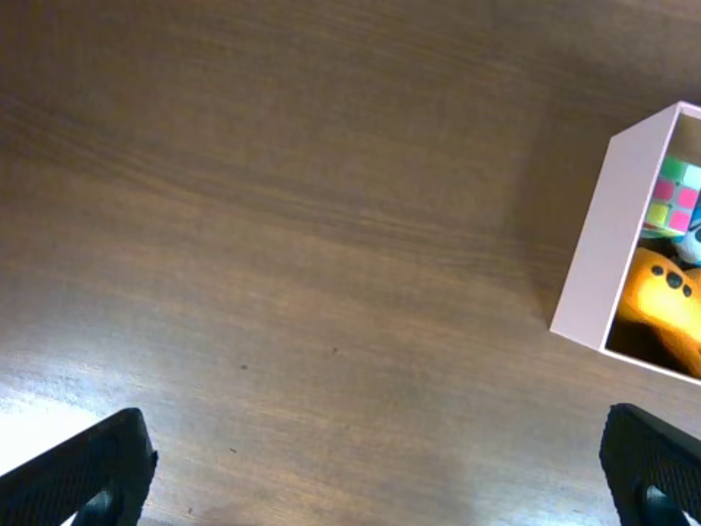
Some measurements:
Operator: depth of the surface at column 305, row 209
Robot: about 17.3 inches
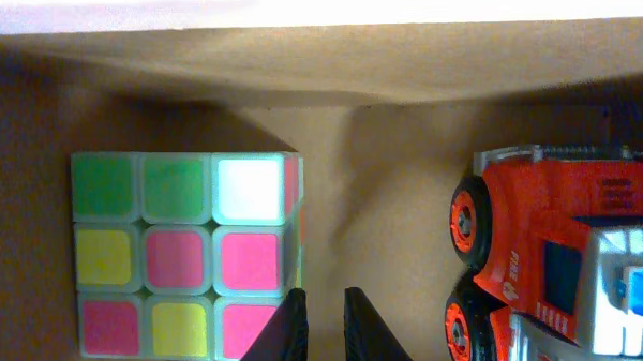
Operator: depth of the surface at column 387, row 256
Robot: about 5.8 inches
